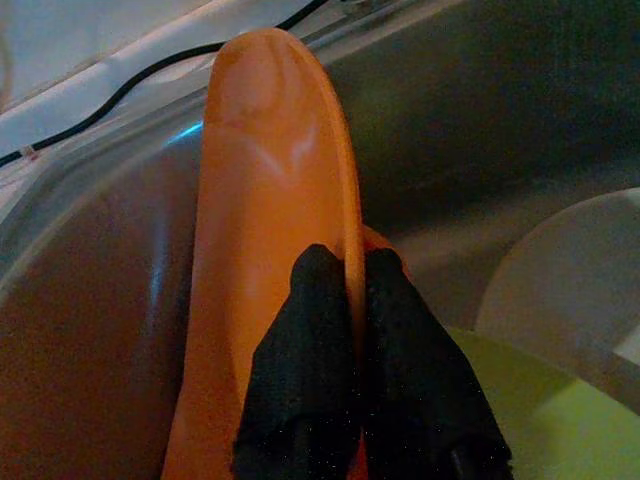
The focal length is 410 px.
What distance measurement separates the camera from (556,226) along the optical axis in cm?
20.5

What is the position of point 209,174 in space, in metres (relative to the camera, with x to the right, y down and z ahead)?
(-0.066, -0.039, 0.246)

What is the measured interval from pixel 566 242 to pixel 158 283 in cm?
23.2

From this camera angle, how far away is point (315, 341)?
0.209ft

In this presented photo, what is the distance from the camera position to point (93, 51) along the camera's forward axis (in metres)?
0.31

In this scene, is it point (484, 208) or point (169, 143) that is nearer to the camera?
point (169, 143)

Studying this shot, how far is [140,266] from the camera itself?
0.24m

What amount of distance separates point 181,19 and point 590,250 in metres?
0.31

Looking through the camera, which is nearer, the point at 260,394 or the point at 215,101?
the point at 260,394

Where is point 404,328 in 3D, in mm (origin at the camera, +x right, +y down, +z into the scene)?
(14, 15, 66)

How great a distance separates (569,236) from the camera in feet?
0.67

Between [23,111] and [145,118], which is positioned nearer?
[145,118]

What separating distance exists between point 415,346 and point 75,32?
0.36m

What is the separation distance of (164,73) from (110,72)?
45 mm

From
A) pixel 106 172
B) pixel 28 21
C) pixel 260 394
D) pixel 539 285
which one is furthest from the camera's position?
pixel 28 21

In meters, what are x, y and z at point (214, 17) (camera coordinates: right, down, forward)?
(-0.076, -0.164, 0.297)

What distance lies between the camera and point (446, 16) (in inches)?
9.17

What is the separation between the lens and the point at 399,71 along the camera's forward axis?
249 mm

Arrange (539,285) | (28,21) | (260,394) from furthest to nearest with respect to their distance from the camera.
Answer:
(28,21) → (539,285) → (260,394)

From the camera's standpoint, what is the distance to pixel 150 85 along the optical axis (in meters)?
0.32

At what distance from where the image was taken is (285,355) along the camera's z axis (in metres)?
0.06

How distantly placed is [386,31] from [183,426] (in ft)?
0.84

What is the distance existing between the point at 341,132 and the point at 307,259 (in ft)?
0.10
